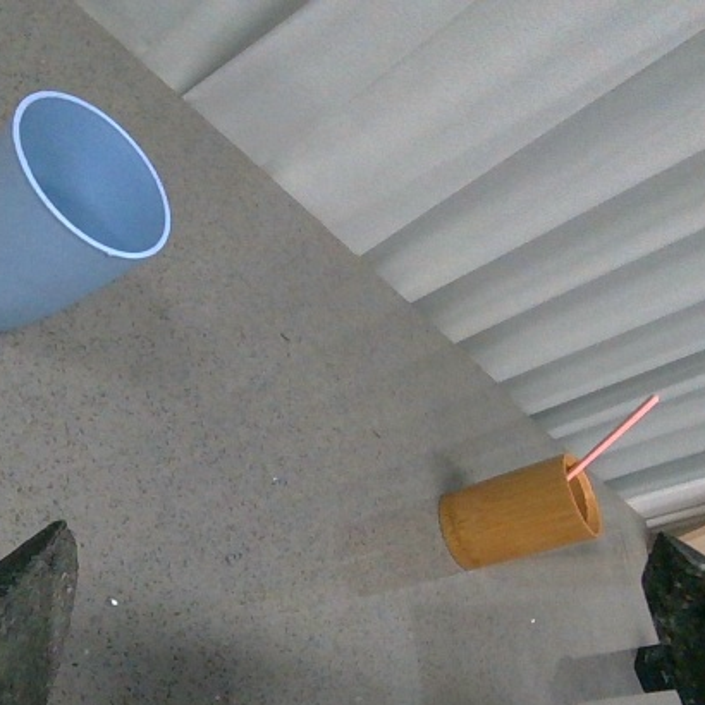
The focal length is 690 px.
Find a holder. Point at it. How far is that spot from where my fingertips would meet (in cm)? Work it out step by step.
Where the fingertips would meet: at (361, 547), depth ≈ 10.2 cm
Holder: at (518, 513), depth ≈ 60.7 cm
Forward = object depth - fingertip depth = 60.7 - 10.2 = 50.5 cm
Right of the fingertips ≈ 19.0 cm
Down from the fingertips ≈ 6.2 cm
Distance = sqrt(forward^2 + right^2 + down^2) = sqrt(50.5^2 + 19.0^2 + 6.2^2) = 54.3 cm
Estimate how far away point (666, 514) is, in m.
1.22
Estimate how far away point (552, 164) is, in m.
0.65
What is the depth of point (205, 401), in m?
0.46
